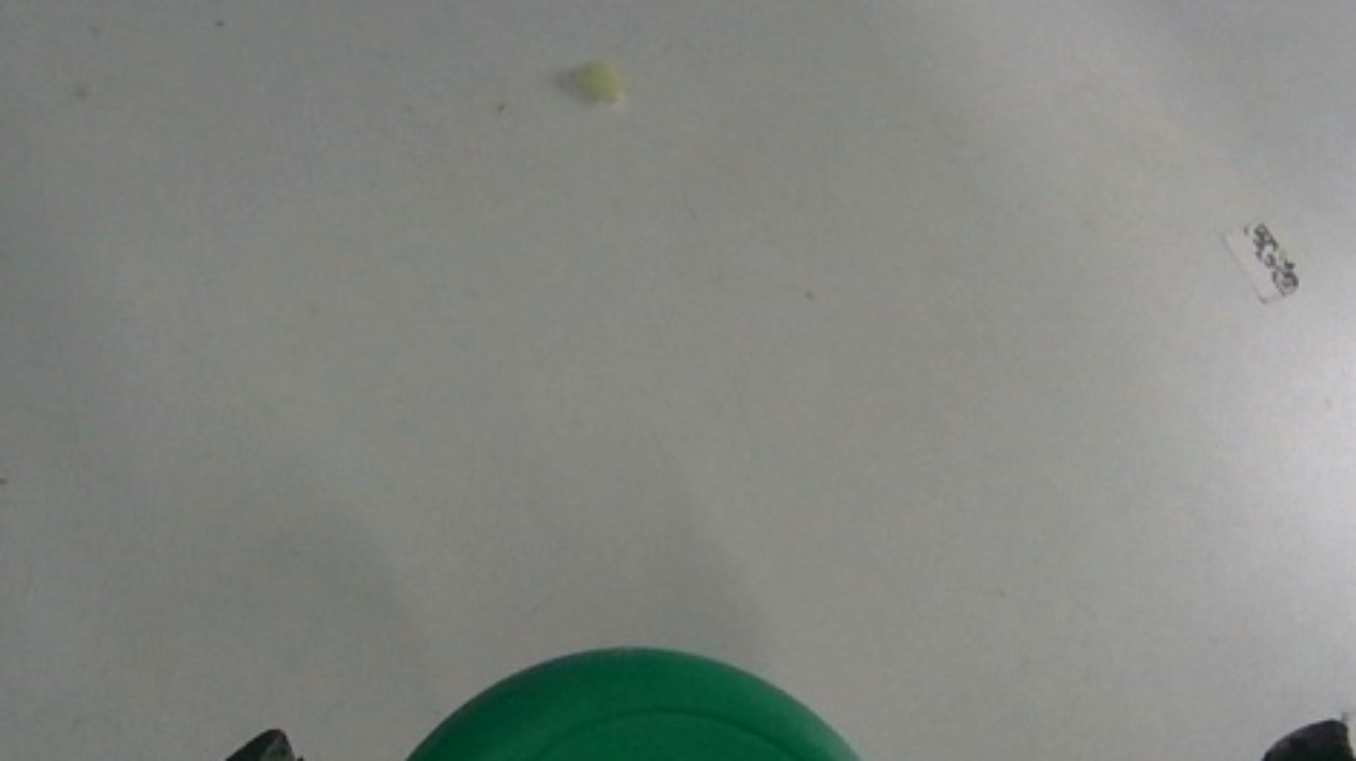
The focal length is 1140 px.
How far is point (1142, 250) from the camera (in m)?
0.256
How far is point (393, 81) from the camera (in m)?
0.193
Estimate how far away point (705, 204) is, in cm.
20.8
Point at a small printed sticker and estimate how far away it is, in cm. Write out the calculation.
Position in the image: (1260, 250)
Endpoints: (1245, 227), (1287, 296)
Apparent span = sqrt((1287 - 1245)**2 + (296 - 227)**2) = 81 px
True span ~ 2.0 cm
Depth = focal length * true span / apparent span = 1140 * 2.0 / 81 = 28.1 cm
